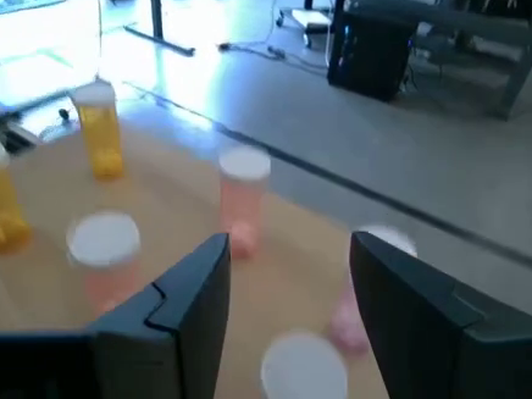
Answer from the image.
If you reflected this image in a mirror held along its bottom edge, would the reflection show the light pink bottle @ <244, 161> to the left or right of the white cap @ <103, 238>? right
If a printer prints this photo starting from its top edge, which of the light pink bottle @ <244, 161> or the white cap @ <103, 238> gets printed first? the light pink bottle
Is the white cap @ <103, 238>'s center x pixel coordinate greater than the light pink bottle @ <244, 161>'s? no
